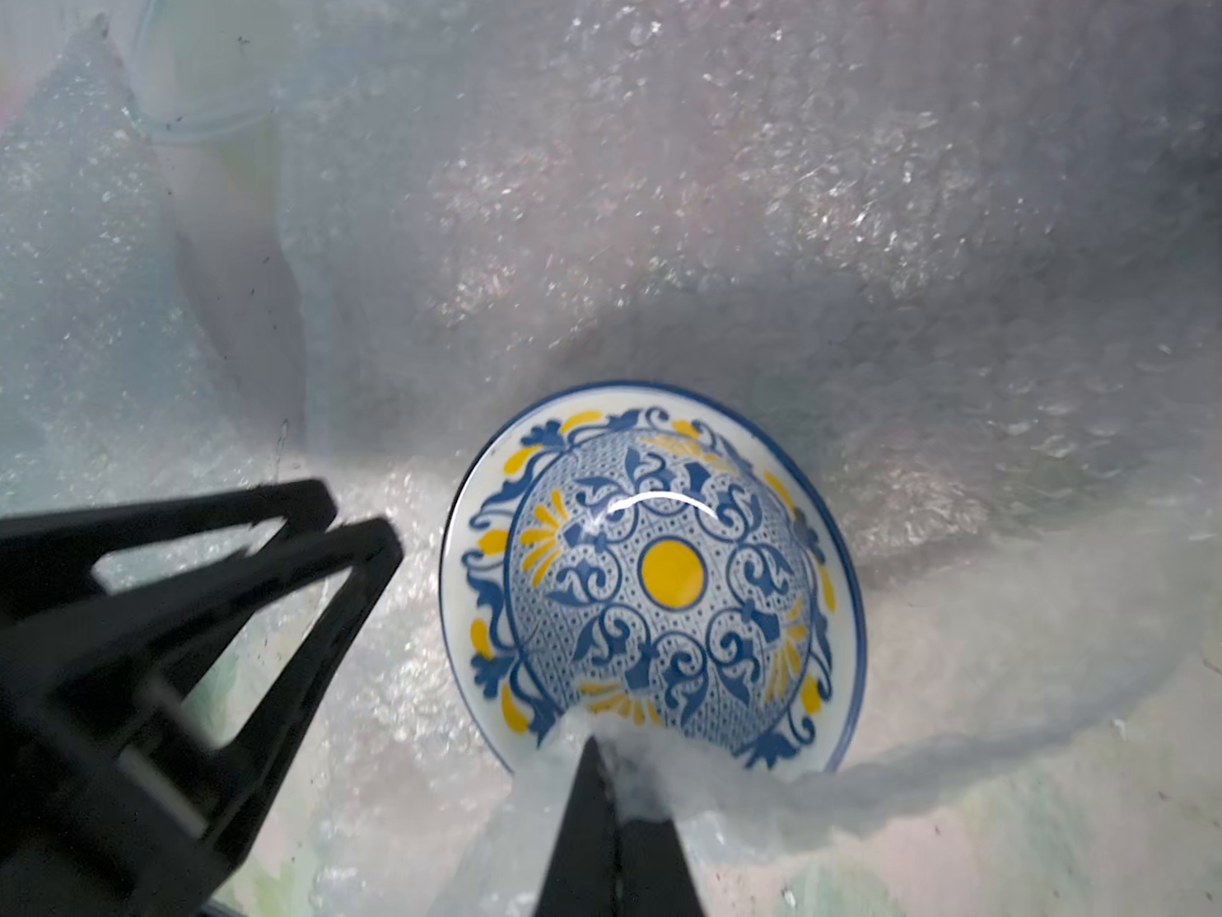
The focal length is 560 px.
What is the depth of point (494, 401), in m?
0.225
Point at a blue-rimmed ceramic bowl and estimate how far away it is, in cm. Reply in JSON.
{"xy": [648, 585], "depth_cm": 16.5}
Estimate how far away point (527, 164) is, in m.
0.209
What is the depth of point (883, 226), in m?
0.168
